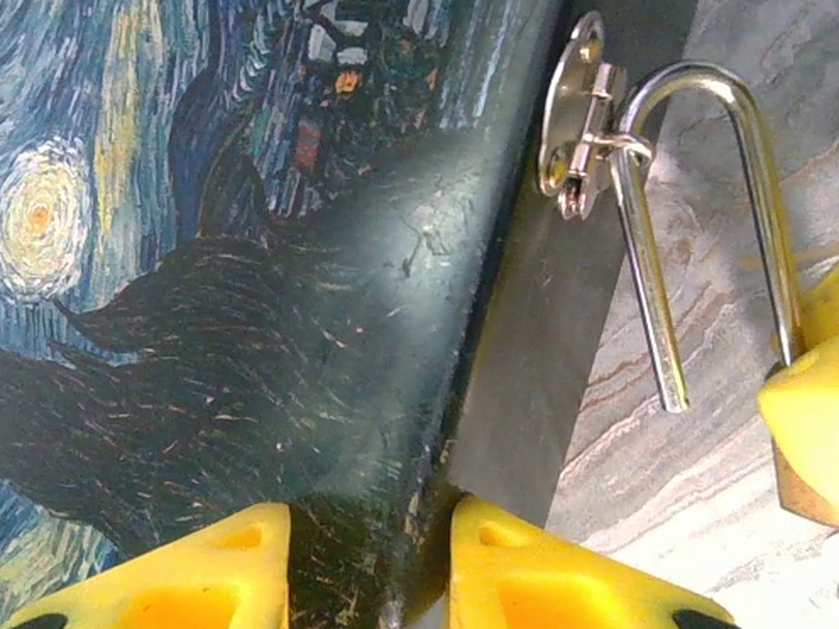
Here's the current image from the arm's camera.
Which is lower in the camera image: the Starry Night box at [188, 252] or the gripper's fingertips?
the gripper's fingertips

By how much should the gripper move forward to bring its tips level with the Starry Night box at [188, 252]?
2.8 cm

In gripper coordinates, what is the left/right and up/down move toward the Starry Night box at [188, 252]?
left: 2.8 cm, up: 3.3 cm

